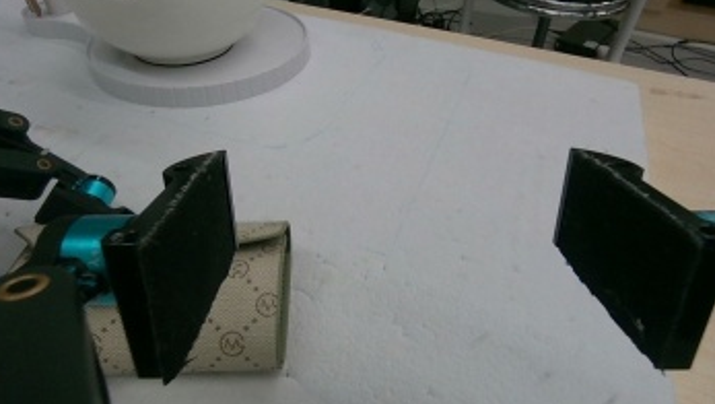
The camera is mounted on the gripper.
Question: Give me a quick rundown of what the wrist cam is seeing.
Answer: Two black gripper fingers with teal joints are spread apart over a white work surface. A beige patterned case sits behind the left finger, and a rounded white object rests on a round light-coloured base at the top left. Cables and the base of a stool or chair are visible in the background.

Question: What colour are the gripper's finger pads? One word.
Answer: Black

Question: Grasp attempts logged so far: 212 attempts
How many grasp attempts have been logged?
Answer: 212 attempts

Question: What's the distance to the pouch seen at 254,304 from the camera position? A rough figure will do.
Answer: approx. 7 inches

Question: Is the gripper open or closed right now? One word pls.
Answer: Open

